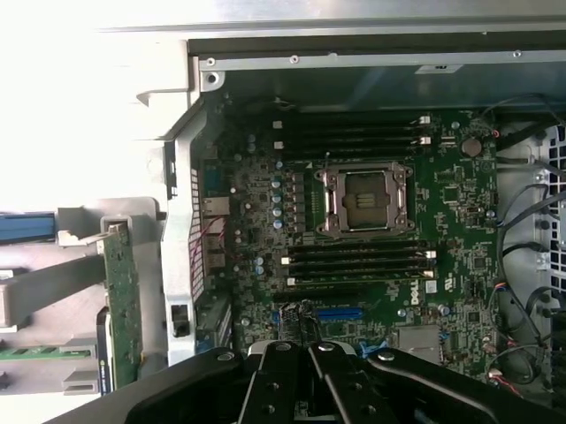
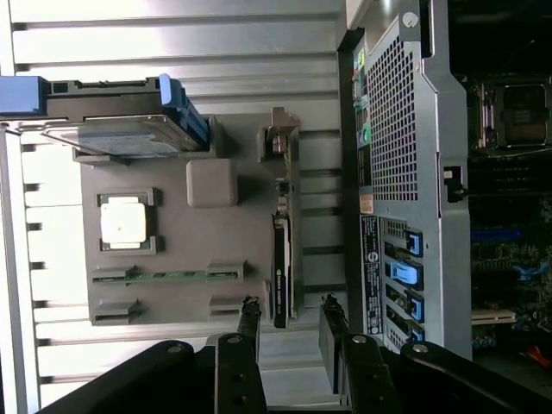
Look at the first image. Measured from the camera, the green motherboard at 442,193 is 14.3 inches away.
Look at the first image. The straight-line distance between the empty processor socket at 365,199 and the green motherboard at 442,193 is 3.3 inches.
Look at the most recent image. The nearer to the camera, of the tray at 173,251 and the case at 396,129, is the case.
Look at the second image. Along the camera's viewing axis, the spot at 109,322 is 12.6 inches out.
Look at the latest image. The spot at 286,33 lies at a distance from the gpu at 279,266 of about 9.3 inches.
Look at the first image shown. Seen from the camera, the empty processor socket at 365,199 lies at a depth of 14.1 inches.
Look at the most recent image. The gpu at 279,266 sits 10.6 inches from the camera.
